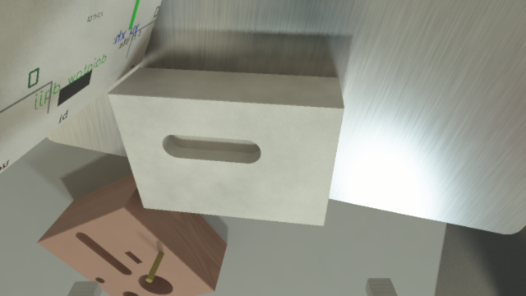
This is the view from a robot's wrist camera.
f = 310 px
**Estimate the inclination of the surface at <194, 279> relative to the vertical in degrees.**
~89 deg.

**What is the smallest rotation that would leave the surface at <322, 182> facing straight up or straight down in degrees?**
~0 deg.

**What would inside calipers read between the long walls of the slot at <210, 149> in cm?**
~2.0 cm.

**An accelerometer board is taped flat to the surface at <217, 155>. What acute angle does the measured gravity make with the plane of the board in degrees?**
~0 deg.

